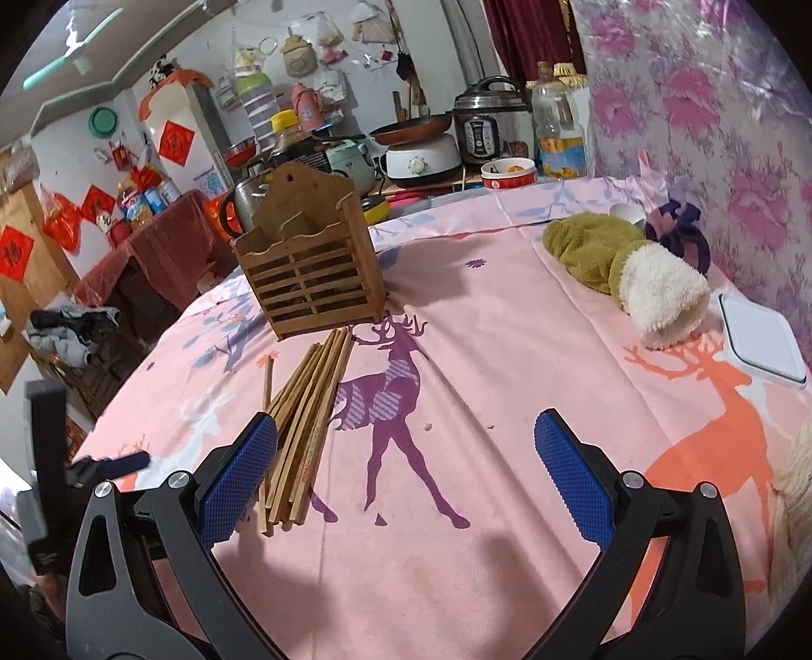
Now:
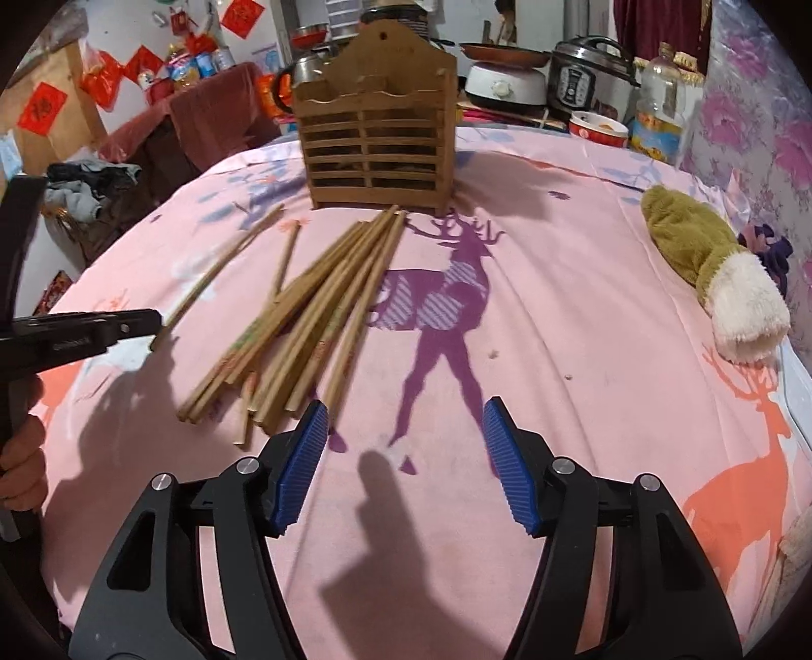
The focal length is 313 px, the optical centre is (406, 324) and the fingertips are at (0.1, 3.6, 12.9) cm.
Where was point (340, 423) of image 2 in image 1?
[329, 502]
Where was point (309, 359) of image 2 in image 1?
[300, 462]
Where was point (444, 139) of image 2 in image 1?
[360, 260]
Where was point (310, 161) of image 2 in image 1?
[265, 303]
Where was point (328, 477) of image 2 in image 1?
[328, 540]
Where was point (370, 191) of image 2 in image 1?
[318, 316]
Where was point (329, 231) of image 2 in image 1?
[294, 358]
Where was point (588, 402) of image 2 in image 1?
[510, 441]
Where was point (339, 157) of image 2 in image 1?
[286, 295]
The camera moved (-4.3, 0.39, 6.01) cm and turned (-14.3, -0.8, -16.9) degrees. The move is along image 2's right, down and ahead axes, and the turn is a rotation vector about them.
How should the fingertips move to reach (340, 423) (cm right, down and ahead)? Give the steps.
In image 1: (329, 502)
Lens distortion: too large to triangulate
Depth by eye ≈ 14.6 cm
Right of the camera ≈ -3.2 cm
Down from the camera ≈ 4.9 cm
Offset = (right, down, depth) − fingertips = (-3.2, 4.9, 14.6) − (0.1, 3.6, 12.9) = (-3.3, 1.3, 1.7) cm
Would closing now pinch that exact spot? maybe
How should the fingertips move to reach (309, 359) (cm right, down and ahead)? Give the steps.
In image 1: (300, 462)
Lens distortion: too large to triangulate
Depth by eye ≈ 17.4 cm
Right of the camera ≈ -5.6 cm
Down from the camera ≈ 2.0 cm
Offset = (right, down, depth) − fingertips = (-5.6, 2.0, 17.4) − (0.1, 3.6, 12.9) = (-5.7, -1.6, 4.5) cm
Would closing now pinch that exact spot? no
